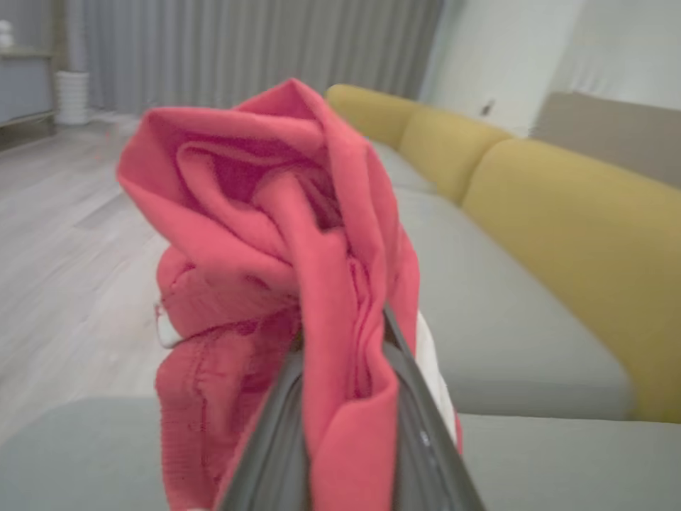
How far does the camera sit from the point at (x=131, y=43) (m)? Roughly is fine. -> About 2.95 m.
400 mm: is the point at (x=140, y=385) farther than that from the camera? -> yes
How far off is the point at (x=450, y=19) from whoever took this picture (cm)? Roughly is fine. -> Depth: 291 cm.
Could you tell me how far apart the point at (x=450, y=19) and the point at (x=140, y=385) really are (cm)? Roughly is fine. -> It comes to 340 cm.
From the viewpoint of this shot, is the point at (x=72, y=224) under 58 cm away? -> no
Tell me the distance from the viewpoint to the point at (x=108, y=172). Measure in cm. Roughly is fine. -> It's about 190 cm away.
